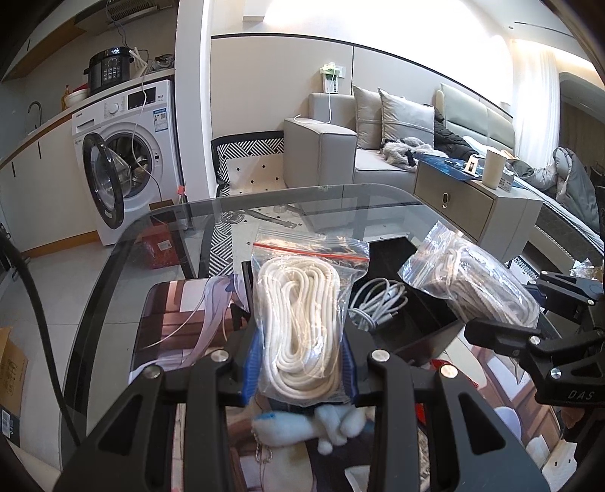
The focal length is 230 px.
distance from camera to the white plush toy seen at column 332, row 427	12.2 cm
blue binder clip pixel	not in view
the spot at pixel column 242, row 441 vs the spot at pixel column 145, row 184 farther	the spot at pixel column 145, row 184
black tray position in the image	column 397, row 249
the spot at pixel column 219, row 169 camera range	149.8 cm
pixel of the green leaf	no green leaf in view
